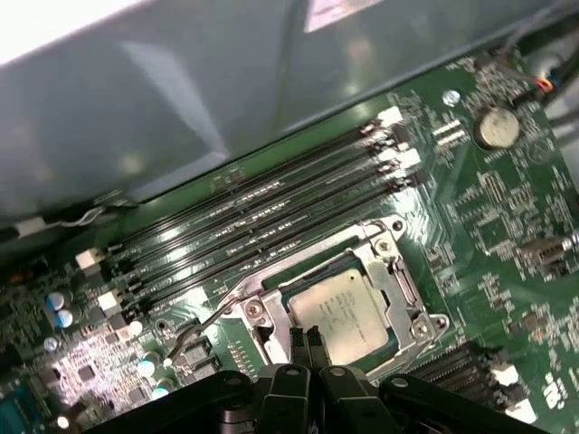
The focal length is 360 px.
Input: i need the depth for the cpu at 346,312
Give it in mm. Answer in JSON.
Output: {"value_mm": 175}
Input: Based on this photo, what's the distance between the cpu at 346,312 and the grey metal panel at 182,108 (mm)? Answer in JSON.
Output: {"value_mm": 124}
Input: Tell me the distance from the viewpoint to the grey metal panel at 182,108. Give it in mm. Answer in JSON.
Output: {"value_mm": 91}
